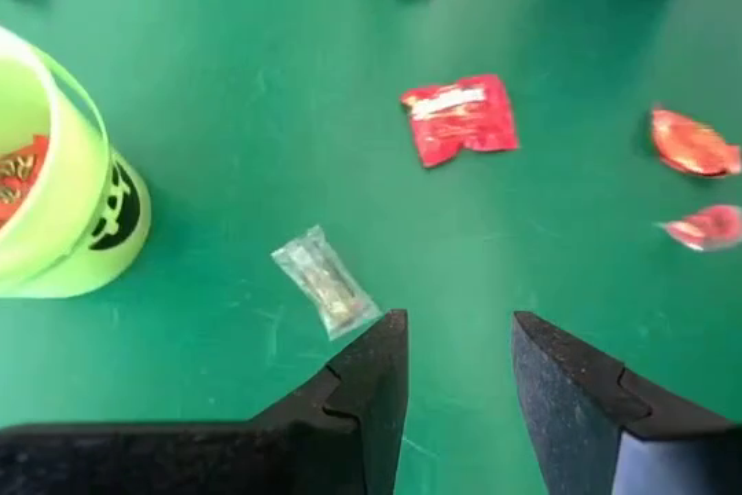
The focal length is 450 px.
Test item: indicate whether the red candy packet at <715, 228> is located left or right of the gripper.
It's right for the red candy packet at <715, 228>.
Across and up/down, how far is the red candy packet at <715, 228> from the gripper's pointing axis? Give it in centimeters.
It's 21 centimeters right and 4 centimeters down.
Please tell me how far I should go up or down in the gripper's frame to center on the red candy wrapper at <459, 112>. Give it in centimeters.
You need 4 centimeters up.
